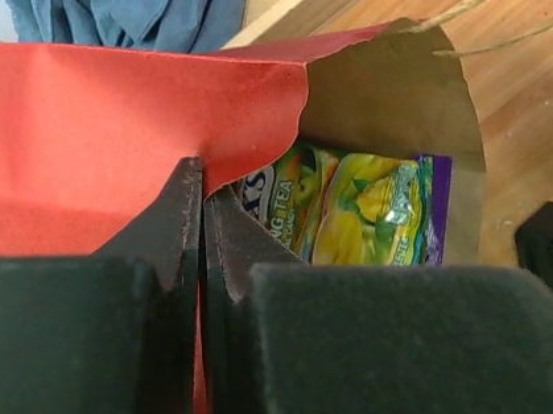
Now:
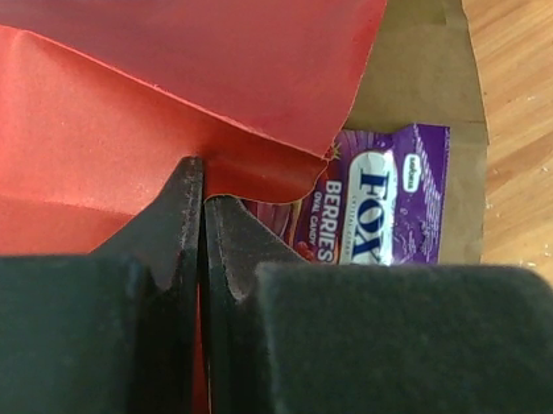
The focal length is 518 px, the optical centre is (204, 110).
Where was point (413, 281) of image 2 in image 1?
on the gripper
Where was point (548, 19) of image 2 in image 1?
out of view
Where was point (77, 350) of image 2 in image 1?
on the gripper
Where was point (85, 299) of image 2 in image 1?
on the gripper
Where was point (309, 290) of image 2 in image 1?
on the gripper
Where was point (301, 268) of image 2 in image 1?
on the gripper
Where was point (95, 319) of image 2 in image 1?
on the gripper
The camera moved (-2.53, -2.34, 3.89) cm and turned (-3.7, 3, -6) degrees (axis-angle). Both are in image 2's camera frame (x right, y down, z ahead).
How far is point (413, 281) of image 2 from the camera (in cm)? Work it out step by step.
In image 1: it moves with the camera, so can't triangulate
Estimated depth ≈ 3.4 cm
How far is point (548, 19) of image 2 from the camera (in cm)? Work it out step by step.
In image 1: out of view, so can't triangulate
Estimated depth ≈ 33.3 cm
